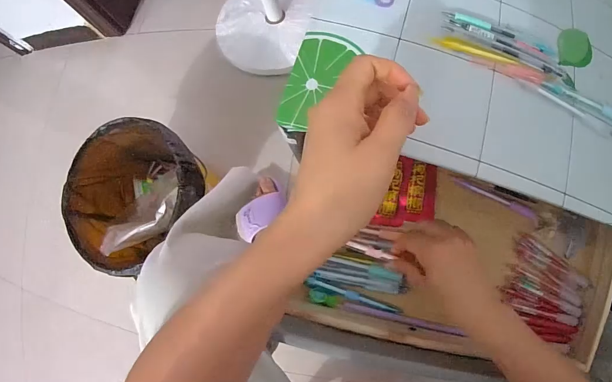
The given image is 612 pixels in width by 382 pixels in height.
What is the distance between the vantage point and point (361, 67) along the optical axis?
218 mm

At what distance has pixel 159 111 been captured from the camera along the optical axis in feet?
2.816

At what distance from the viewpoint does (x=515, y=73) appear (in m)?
0.303

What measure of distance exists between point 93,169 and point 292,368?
0.701 meters

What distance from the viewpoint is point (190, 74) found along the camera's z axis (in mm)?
856

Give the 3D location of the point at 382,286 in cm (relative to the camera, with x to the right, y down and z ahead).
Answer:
(9.0, 11.2, 40.7)

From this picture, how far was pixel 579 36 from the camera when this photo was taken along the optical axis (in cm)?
30.9

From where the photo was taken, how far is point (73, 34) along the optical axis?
88.2 centimetres

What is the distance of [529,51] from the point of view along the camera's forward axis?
0.297 metres

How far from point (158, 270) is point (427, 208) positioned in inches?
12.15

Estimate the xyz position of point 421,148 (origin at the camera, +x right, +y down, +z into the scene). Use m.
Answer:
(0.101, -0.038, 0.306)

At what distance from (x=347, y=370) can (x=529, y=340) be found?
0.519m

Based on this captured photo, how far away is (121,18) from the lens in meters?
0.866

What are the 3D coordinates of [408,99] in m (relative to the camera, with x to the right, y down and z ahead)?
(0.064, -0.059, 0.218)

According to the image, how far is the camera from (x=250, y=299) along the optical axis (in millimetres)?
210

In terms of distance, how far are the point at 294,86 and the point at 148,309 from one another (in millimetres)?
240
